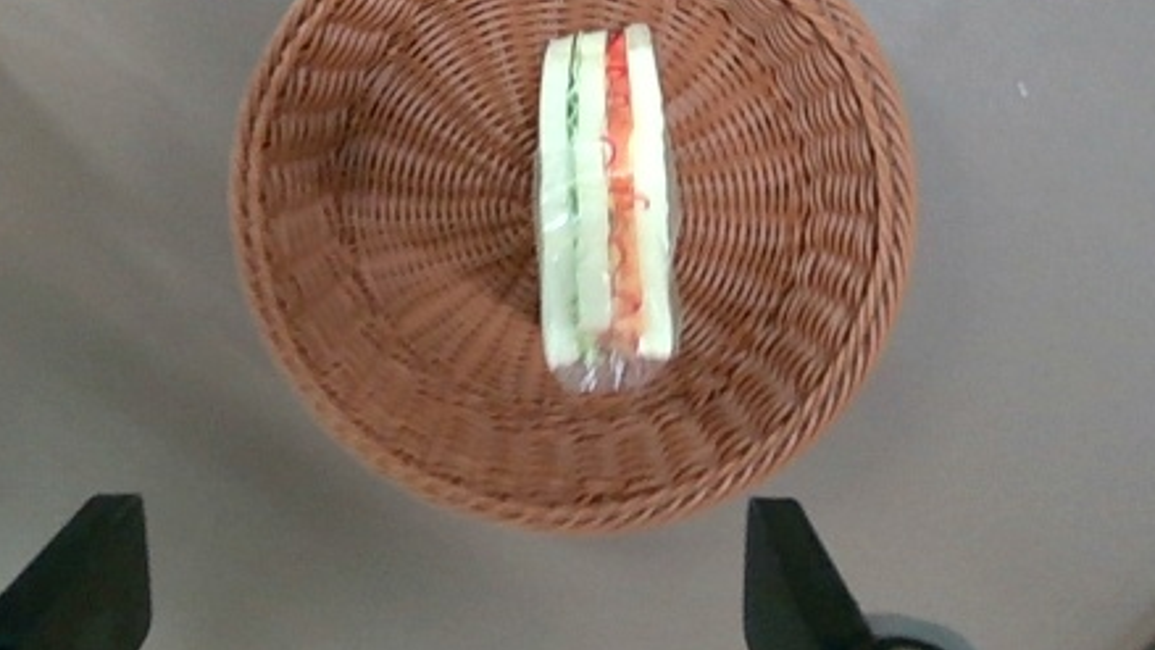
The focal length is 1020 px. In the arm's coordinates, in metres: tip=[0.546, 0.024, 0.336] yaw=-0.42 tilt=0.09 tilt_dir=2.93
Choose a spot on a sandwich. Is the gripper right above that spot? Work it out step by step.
Sandwich: at (606, 206)
Where the gripper would land: (549, 207)
Gap right in the image: about 0.022 m
Gap up in the image: about 0.001 m
Image right, in the arm's axes = (cos(yaw), sin(yaw)) = (cos(-0.42), sin(-0.42)) = (0.913, -0.408)
Image up, in the arm's axes = (-sin(yaw), cos(yaw)) = (0.408, 0.913)
Move = gap right * image right + gap up * image up = 0.022 * (0.913, -0.408) + 0.001 * (0.408, 0.913) = (0.020, -0.008) m
New position = tip + move = (0.546, 0.024) + (0.020, -0.008) = (0.566, 0.016) m
Distance to move = sqrt(0.020^2 + (-0.008)^2) = 0.022 m
Lined up (within 0.02 m)? 0.022 >= 0.02, so no
